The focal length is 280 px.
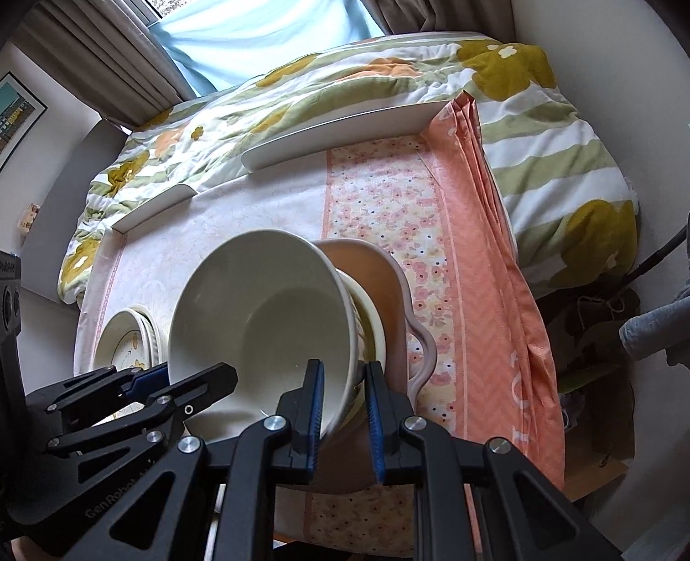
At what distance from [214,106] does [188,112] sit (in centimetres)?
35.6

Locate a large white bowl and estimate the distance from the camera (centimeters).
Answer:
(268, 325), 16.4 centimeters

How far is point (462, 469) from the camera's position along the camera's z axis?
0.06 metres

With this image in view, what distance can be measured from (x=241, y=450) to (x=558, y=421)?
0.17 metres

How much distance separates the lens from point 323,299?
0.489 ft

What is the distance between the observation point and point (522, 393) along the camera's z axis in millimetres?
145

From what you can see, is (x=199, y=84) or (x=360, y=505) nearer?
(x=360, y=505)

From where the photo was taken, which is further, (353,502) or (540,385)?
(353,502)

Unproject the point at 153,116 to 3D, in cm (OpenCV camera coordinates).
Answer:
(-112.3, -99.7, 115.5)

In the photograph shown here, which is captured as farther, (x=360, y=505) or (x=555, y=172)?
(x=555, y=172)

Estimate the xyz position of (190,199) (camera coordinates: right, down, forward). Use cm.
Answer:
(-23.3, -12.6, 36.8)

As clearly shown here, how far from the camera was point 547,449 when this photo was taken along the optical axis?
11.0cm

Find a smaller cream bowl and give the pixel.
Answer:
[374,325]

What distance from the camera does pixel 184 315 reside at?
0.14 meters

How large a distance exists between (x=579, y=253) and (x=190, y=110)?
5.433 feet

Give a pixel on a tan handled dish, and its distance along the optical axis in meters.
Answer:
[377, 280], 0.152 meters

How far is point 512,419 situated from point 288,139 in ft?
1.13

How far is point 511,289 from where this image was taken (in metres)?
0.15

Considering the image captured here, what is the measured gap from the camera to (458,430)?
0.514 ft

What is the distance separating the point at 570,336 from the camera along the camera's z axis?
1.631 ft

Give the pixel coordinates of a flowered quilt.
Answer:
(341, 79)
